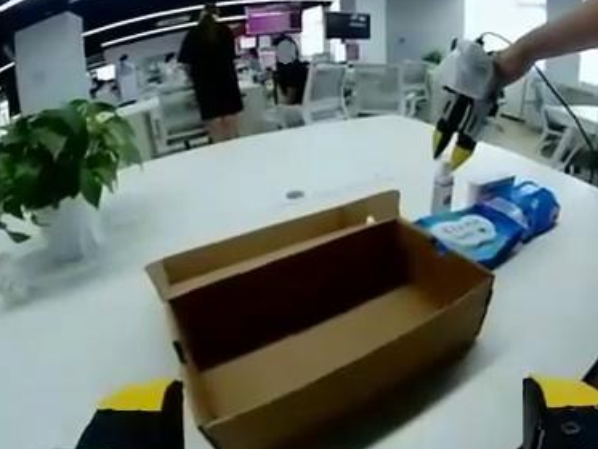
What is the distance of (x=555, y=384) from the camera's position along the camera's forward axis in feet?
0.261

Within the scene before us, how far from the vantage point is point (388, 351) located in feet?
0.798

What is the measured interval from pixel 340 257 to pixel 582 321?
33.0 cm

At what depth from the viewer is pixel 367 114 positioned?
10.348 ft

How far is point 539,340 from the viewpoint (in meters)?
0.302

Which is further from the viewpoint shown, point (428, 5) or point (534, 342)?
point (428, 5)

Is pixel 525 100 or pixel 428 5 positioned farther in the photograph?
pixel 428 5

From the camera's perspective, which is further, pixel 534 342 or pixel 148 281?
pixel 148 281

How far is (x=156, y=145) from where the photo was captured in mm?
3078

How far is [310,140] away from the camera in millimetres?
1089

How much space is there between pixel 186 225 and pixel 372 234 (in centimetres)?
39.7

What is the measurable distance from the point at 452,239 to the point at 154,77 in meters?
6.207

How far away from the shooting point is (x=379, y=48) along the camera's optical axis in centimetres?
634.0

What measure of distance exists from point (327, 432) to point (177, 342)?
0.500 feet

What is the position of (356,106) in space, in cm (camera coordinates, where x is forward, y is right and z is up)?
(320.9, 54.7, 117.8)

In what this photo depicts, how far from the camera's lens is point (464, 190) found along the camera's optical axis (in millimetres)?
668

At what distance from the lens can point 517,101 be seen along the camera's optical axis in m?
4.107

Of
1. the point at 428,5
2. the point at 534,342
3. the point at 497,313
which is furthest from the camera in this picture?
the point at 428,5

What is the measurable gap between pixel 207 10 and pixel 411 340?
301.4cm

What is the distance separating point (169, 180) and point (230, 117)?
2204mm

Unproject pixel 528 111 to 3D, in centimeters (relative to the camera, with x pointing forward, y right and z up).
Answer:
(397.2, 330.3, 173.2)

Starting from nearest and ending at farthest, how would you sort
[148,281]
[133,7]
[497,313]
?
1. [497,313]
2. [148,281]
3. [133,7]

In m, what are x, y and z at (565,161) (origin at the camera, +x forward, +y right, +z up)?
(1.832, 1.857, 0.477)
